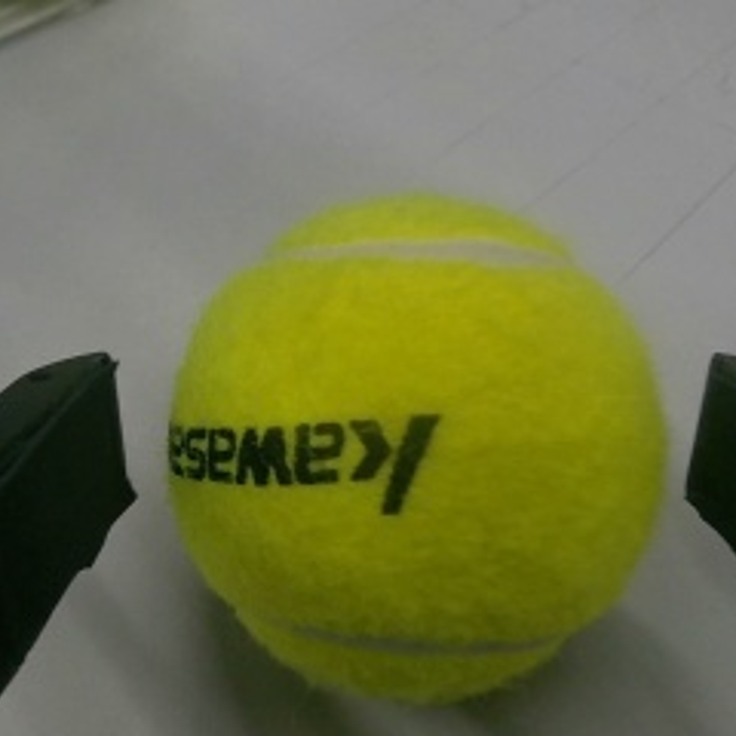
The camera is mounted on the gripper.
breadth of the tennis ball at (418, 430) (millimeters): 58
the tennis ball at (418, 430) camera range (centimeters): 6.6
